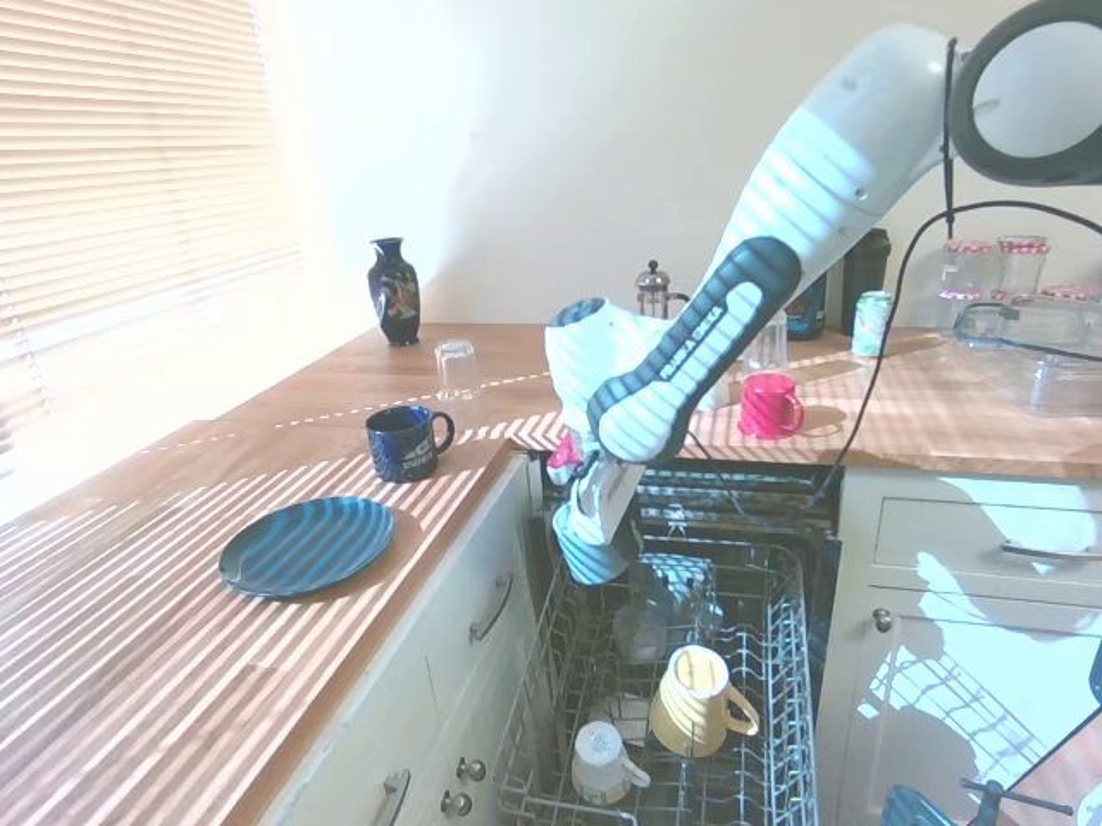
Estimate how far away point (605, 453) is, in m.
0.785
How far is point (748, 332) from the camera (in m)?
0.577
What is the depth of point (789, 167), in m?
0.544
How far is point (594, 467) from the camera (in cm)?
79.0
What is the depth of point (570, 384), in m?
0.746
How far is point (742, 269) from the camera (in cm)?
55.6
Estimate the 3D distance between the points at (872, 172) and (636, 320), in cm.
27.3
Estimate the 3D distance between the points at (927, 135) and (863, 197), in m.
0.057
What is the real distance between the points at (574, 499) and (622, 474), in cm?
8.6
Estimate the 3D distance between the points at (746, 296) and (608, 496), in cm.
31.6
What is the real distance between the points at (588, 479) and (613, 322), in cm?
18.0
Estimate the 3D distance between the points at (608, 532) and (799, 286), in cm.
35.8
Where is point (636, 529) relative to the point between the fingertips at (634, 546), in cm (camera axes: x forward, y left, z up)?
-2.7, 0.1, 2.7
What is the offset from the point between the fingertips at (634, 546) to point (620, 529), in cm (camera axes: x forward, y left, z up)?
-3.2, 2.2, 2.8
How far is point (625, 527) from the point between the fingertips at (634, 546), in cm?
5.2
